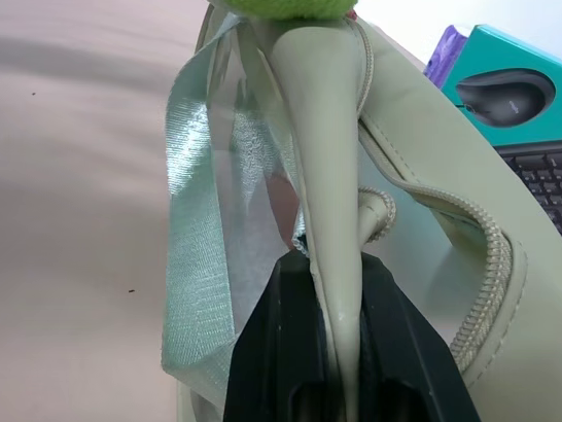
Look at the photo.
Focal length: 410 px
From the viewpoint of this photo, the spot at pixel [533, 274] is 3in away.
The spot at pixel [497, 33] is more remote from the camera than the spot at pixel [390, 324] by 10in.
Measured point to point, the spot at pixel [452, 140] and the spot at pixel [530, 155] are 11in apart.
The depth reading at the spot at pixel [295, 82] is 4in.
